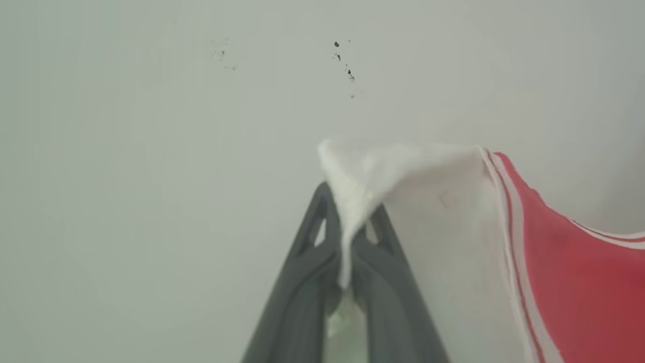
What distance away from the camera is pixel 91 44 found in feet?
1.357

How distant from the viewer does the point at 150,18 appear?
42.0cm

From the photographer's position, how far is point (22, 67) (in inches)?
16.11

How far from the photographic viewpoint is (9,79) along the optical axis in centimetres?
40.9

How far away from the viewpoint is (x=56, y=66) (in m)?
0.415

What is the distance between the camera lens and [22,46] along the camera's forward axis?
1.330ft
